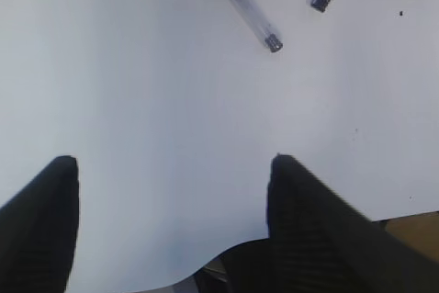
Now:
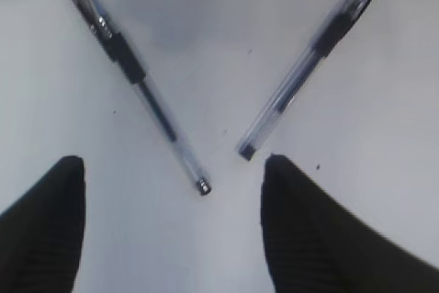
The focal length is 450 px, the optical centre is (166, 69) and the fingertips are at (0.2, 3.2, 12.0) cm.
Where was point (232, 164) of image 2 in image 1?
[305, 16]
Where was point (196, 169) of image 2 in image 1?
[264, 25]
